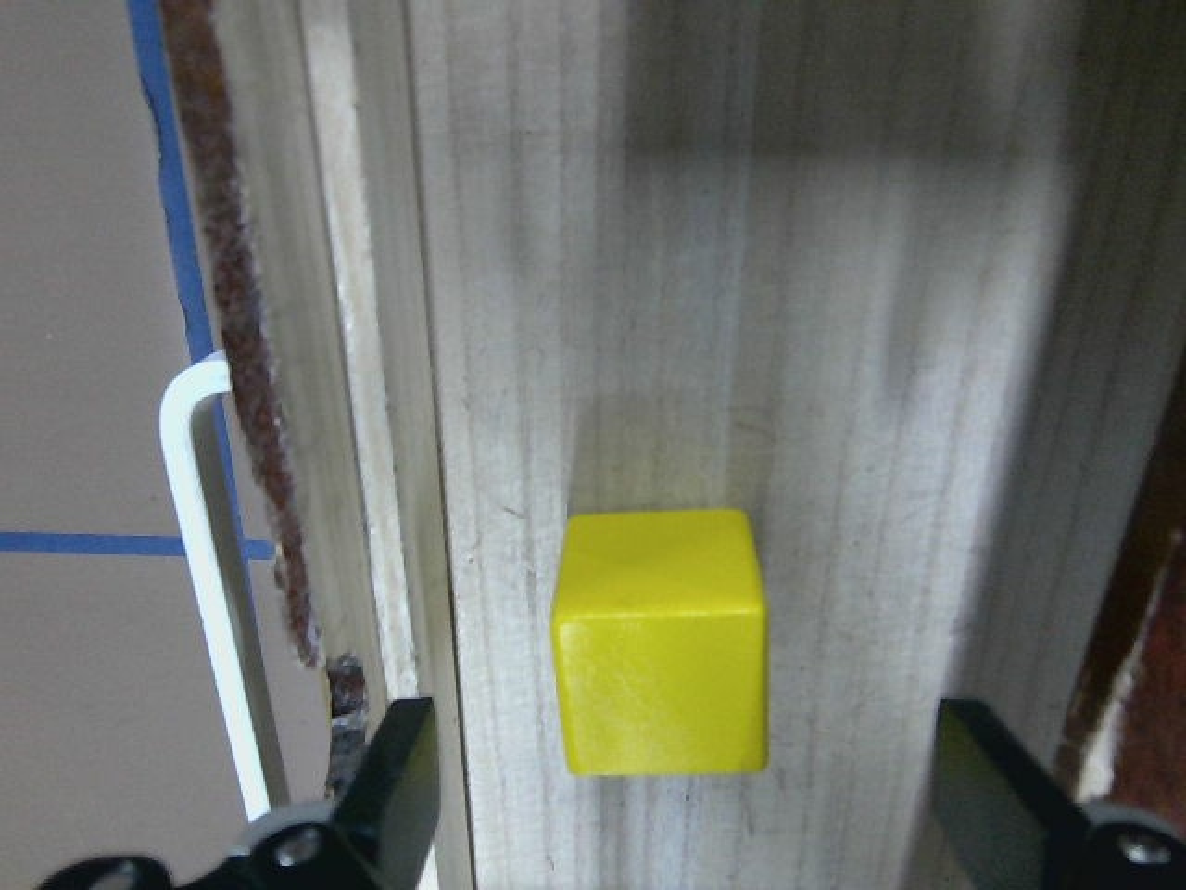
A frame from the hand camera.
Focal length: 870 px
The thin white handle, as compared with the small yellow block at <660, 603>, is found further to the left in the image.
Toward the thin white handle, the small yellow block at <660, 603> must move in the image in this vertical direction: up.
